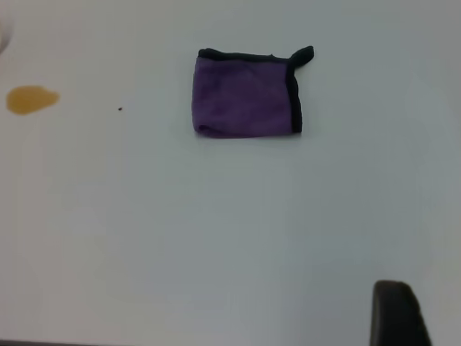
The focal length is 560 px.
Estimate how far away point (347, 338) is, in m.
0.47
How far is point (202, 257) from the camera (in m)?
0.50
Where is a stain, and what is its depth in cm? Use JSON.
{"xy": [26, 99], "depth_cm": 59.3}
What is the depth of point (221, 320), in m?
0.47
